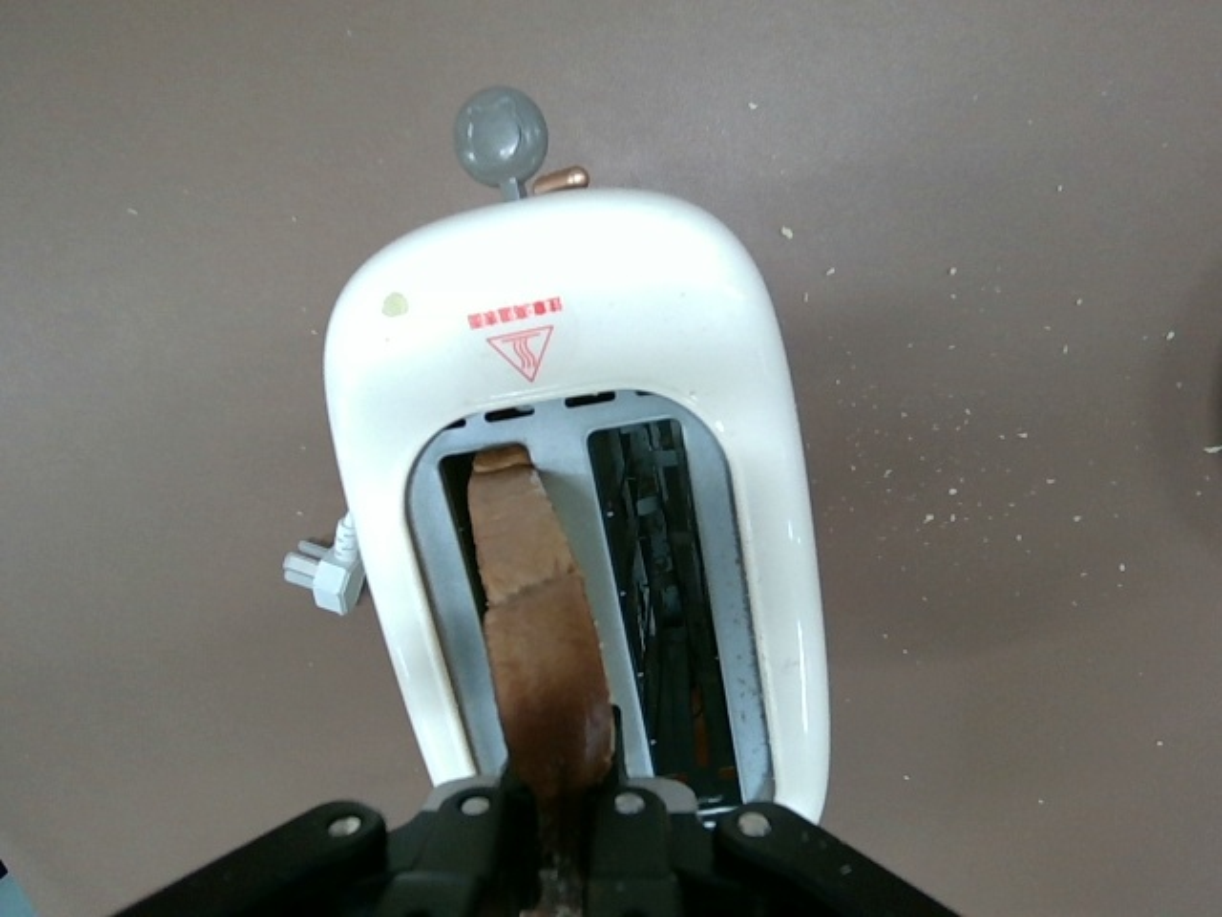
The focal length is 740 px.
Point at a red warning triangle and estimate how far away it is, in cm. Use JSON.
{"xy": [524, 348], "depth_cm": 18.8}
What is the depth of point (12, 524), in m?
0.39
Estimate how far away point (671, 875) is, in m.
0.10
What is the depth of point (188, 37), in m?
0.32
